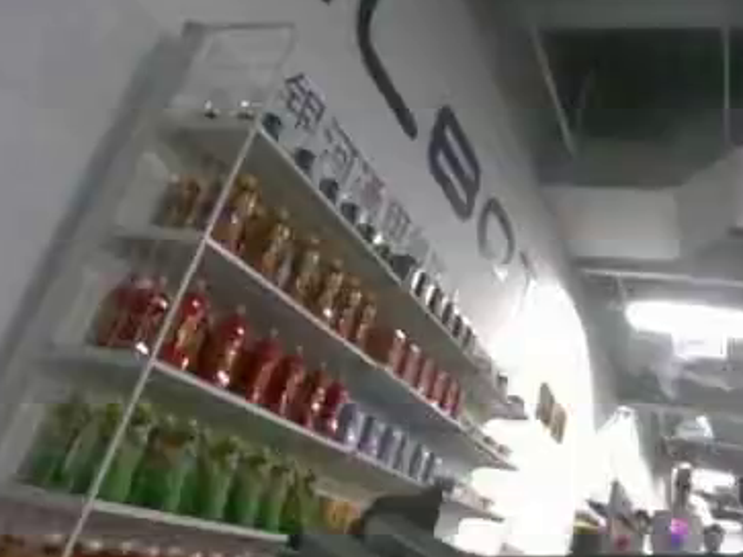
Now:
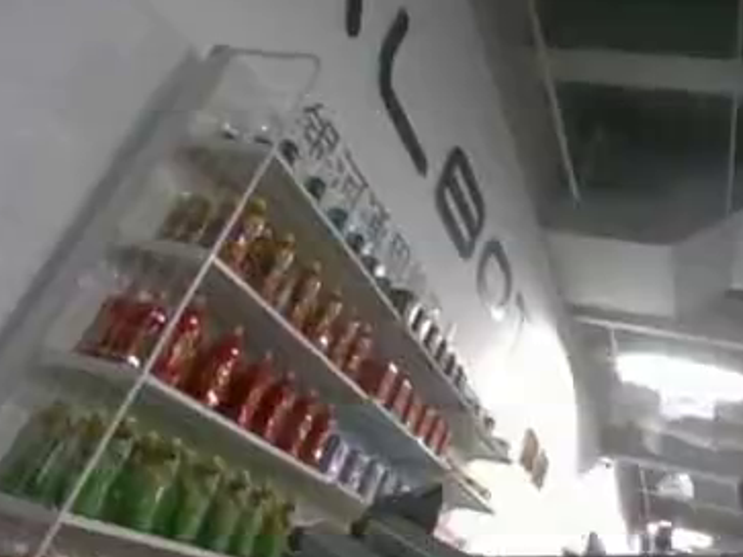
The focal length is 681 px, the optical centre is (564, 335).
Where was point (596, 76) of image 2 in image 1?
[581, 20]
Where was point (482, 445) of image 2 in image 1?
[496, 404]
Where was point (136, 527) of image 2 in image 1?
[163, 508]
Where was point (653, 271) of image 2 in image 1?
[656, 216]
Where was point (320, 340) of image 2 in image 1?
[324, 313]
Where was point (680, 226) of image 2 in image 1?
[679, 167]
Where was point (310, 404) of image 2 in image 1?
[320, 377]
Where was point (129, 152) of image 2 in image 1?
[113, 140]
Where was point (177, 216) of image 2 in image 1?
[168, 200]
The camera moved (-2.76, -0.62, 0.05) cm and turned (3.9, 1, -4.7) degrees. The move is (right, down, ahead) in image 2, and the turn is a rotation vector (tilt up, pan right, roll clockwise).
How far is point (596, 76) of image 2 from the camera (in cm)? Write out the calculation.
Same point in image 1: (581, 20)
Lens distortion: small
Without the rotation = (581, 20) rotated by (-3.9, -1, 4.7) degrees = (592, 77)
Parallax in x = 592 − 596 = -4 px, too small to triangulate
Depth by eye ≈ 409.9 cm
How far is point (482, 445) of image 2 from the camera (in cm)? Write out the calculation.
Same point in image 1: (496, 404)
Lens distortion: small
Without the rotation = (496, 404) rotated by (-3.9, -1, 4.7) degrees = (476, 445)
Parallax in x = 476 − 482 = -6 px, too small to triangulate
Depth by eye ≈ 388.0 cm
